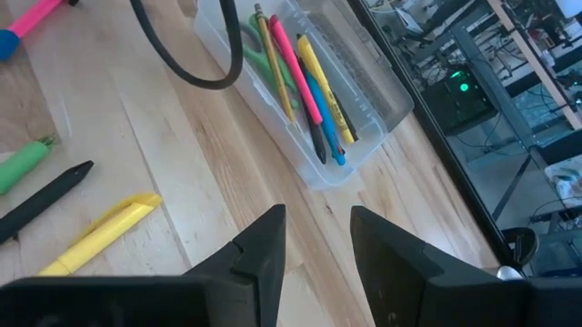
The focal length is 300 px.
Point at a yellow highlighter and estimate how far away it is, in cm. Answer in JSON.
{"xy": [134, 208], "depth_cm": 18.4}
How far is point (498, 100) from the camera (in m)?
2.459
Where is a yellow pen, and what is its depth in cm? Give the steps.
Location: (306, 50)
Edges: (298, 34), (348, 143)
Size in the image = sqrt((348 - 298)^2 + (143 - 34)^2) = 120 px
Actual size ≈ 14.1 cm
Distance = focal length * actual size / size in the image = 300 * 14.1 / 120 = 35.2 cm
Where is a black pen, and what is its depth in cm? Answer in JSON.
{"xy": [31, 208], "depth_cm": 15.6}
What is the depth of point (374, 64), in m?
0.453
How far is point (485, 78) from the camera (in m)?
2.445
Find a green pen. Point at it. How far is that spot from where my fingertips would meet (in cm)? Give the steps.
Where the fingertips would meet: at (320, 216), depth ≈ 10.9 cm
Green pen: at (29, 155), depth ≈ 16.5 cm
Ahead = object depth - fingertip depth = 16.5 - 10.9 = 5.6 cm
Right of the fingertips ≈ -15.8 cm
Down from the fingertips ≈ -2.5 cm
Total distance = sqrt(ahead^2 + right^2 + down^2) = sqrt(5.6^2 + (-15.8)^2 + (-2.5)^2) = 16.9 cm
